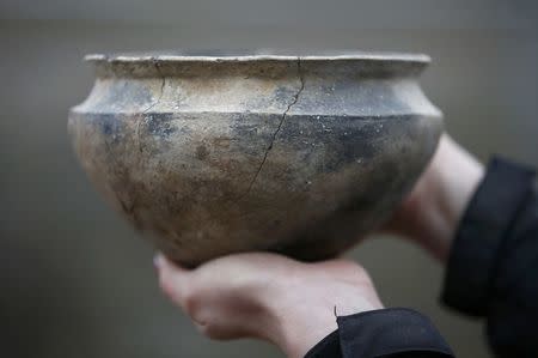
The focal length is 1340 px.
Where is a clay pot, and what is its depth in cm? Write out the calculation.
Position in the image: (255, 146)
Endpoints: (75, 150), (434, 146)
Size in the image = √((434 − 75)² + (150 − 146)²) = 359 px
Real size ≈ 20.2 cm
Distance = focal length × real size / size in the image = 1340 × 20.2 / 359 = 75.4 cm
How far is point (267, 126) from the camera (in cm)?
73.6
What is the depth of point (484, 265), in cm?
93.6
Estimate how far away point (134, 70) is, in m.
0.766
